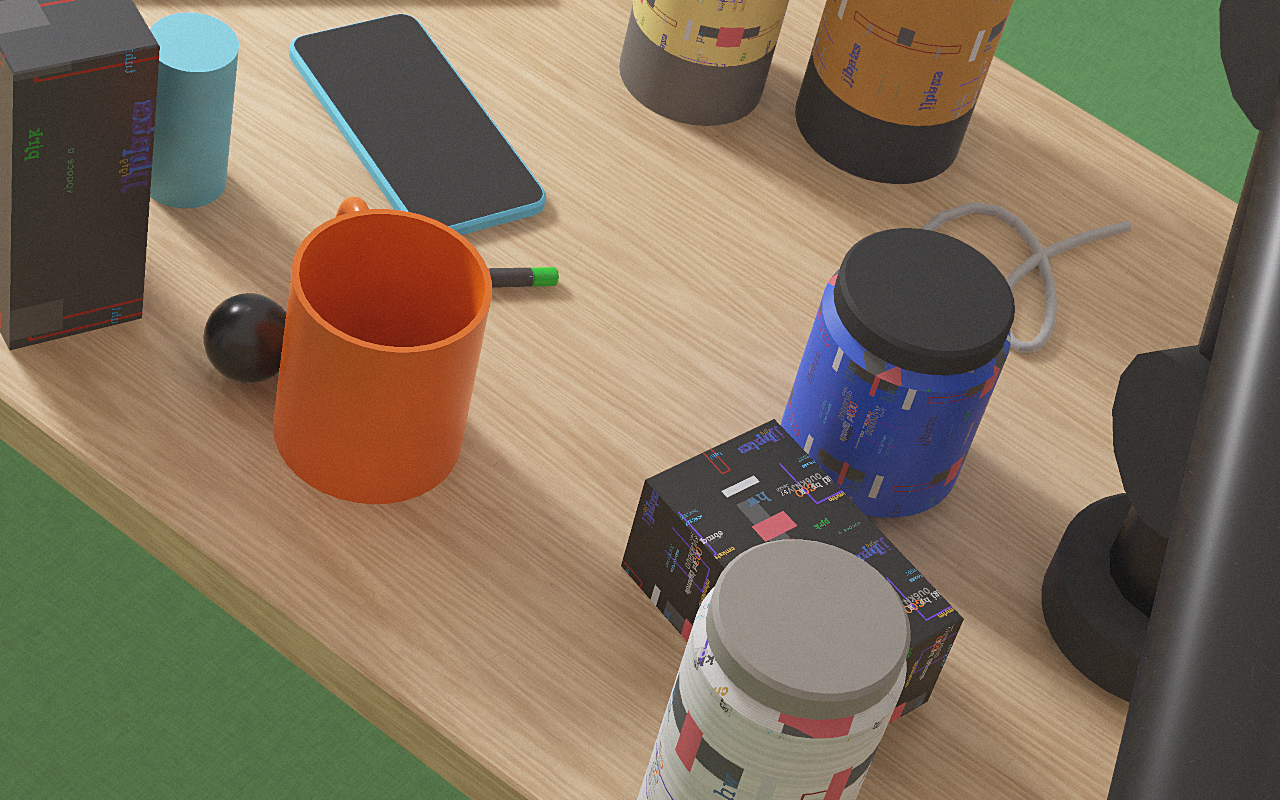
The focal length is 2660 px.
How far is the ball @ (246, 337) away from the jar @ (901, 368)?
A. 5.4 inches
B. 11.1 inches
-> B
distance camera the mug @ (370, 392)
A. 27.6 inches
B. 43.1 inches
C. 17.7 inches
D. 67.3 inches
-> B
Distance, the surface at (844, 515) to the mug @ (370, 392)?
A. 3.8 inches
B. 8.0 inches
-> B
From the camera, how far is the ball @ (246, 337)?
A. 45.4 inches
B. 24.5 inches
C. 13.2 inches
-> A
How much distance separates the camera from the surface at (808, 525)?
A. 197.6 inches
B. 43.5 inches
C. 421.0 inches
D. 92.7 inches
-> B
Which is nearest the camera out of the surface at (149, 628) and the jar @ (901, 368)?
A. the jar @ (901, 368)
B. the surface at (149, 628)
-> A
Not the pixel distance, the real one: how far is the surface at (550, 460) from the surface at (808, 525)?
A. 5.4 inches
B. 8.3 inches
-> A
